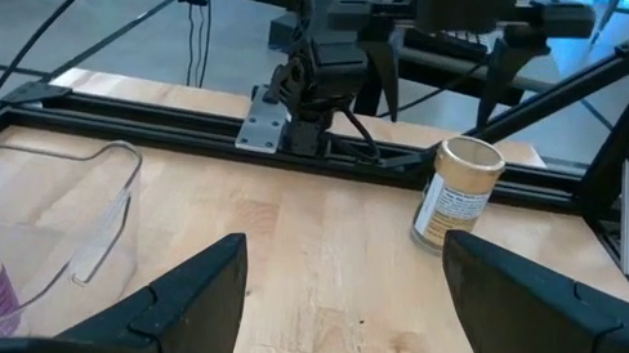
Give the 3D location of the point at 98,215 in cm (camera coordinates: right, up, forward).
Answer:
(-21.1, -3.8, 40.1)

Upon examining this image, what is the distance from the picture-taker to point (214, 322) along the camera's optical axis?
80 mm

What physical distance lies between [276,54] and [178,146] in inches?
108.16

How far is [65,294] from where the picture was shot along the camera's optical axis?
27.3cm

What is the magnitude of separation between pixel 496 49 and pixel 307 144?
0.245m

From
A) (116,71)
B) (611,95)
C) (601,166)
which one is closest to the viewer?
(601,166)

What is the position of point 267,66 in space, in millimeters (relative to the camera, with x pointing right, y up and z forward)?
(-329, 769, 2895)

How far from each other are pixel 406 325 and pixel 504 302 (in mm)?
294

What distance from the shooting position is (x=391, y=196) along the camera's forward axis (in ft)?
1.636

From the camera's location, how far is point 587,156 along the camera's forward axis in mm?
2526

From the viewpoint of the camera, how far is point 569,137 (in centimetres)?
271.4

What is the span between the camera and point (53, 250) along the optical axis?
0.361 metres

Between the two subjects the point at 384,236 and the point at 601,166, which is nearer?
the point at 384,236

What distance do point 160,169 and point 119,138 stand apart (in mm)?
81

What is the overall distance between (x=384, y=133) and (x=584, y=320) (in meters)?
0.557

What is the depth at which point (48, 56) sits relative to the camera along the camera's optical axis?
8.432 feet

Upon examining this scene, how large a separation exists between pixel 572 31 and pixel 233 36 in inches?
128.63

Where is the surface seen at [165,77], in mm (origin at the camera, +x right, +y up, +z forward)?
(-924, 612, 2555)

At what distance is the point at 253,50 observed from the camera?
3085 mm

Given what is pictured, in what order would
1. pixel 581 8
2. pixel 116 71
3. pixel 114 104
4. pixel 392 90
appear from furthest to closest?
pixel 116 71 → pixel 114 104 → pixel 392 90 → pixel 581 8

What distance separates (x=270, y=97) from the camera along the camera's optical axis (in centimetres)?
60.9

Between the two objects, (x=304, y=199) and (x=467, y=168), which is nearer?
(x=467, y=168)

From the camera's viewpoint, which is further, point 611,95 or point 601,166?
point 611,95
